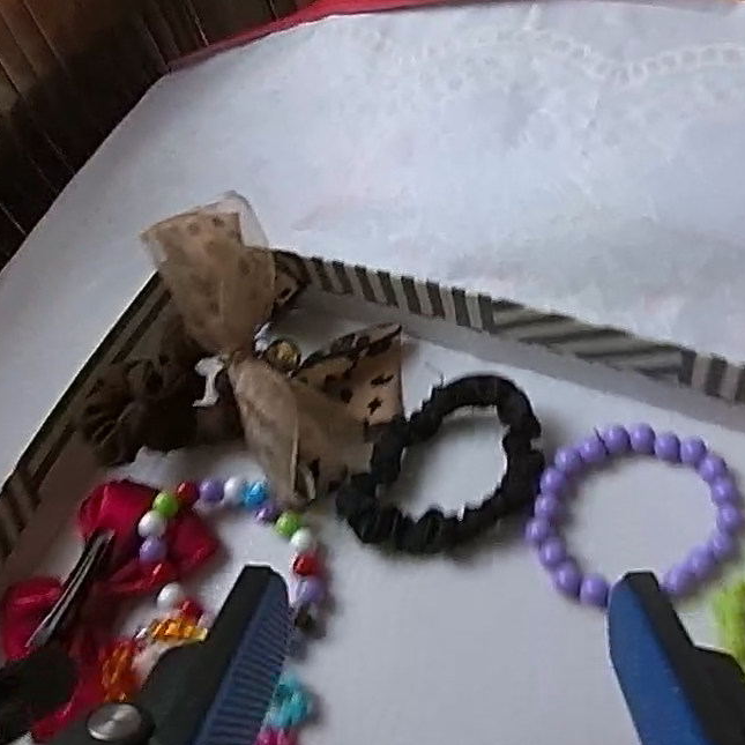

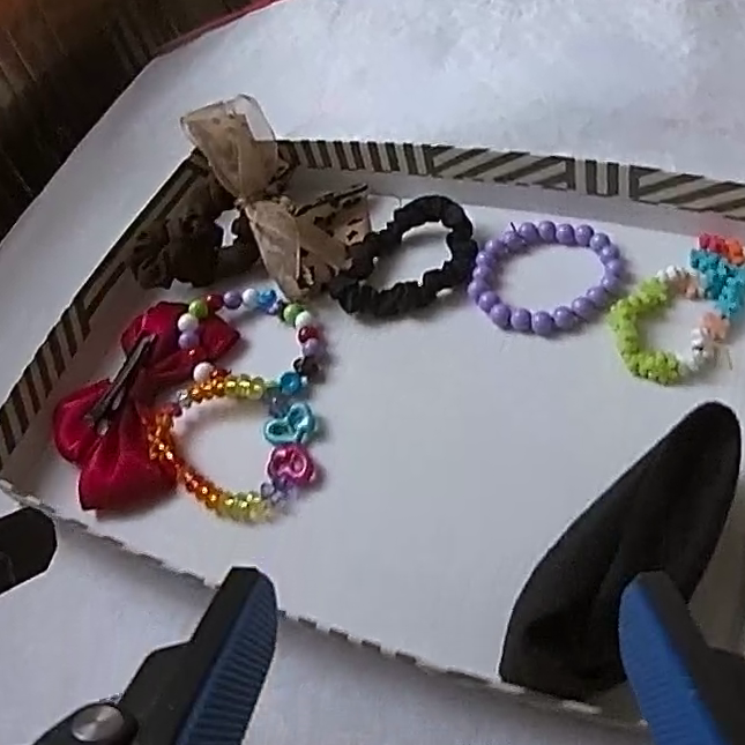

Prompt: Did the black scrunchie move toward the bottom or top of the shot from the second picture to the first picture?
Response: bottom

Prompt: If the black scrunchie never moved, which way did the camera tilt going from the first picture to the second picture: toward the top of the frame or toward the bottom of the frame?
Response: toward the bottom of the frame

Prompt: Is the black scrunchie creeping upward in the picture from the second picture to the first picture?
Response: no

